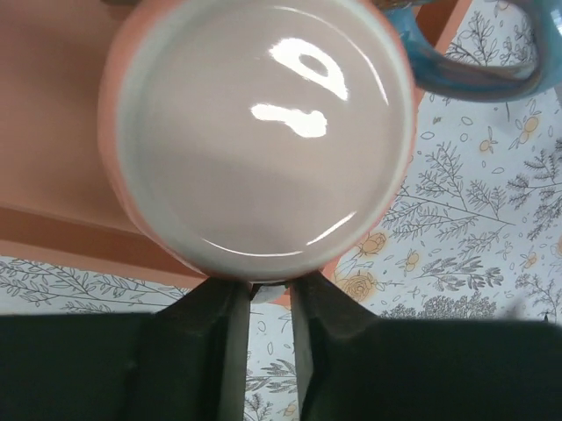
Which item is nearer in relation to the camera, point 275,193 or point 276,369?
point 275,193

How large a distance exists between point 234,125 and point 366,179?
0.114 ft

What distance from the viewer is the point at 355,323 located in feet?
0.23

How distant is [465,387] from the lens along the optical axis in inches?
1.16

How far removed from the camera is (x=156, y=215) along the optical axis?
0.08 m

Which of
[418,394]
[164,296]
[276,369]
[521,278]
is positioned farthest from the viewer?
[521,278]

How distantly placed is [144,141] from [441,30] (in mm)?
151

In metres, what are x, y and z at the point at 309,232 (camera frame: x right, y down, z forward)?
(0.009, 0.005, 0.088)

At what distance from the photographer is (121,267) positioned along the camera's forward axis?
0.15 meters

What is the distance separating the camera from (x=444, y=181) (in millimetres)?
246

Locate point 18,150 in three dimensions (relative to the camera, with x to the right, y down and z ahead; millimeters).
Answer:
(-107, -26, 142)

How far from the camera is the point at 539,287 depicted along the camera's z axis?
1.136 ft

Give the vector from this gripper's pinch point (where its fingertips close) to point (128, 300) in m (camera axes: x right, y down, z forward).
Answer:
(-0.085, 0.034, 0.055)

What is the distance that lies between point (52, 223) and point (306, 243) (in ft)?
0.42

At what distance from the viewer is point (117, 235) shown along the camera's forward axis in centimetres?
16.8

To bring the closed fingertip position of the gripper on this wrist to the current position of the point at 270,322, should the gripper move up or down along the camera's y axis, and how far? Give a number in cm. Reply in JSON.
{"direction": "down", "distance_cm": 6.0}

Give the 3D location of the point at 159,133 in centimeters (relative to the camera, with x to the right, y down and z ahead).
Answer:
(-2.5, -1.7, 7.3)

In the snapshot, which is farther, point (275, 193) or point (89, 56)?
point (89, 56)

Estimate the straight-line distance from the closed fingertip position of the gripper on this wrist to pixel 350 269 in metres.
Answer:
0.12

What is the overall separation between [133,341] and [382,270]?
25.2 centimetres

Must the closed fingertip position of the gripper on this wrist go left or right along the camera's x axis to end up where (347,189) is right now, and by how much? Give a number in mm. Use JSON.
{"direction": "right", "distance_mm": 19}

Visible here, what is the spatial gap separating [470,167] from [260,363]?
0.21 m

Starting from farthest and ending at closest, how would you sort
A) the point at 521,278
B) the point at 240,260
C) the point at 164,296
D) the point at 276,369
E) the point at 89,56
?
the point at 521,278
the point at 276,369
the point at 164,296
the point at 89,56
the point at 240,260

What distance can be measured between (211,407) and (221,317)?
0.71 inches

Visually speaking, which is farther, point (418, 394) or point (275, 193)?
point (275, 193)

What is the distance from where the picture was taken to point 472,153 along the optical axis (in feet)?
0.80

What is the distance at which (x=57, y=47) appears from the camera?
0.13 meters
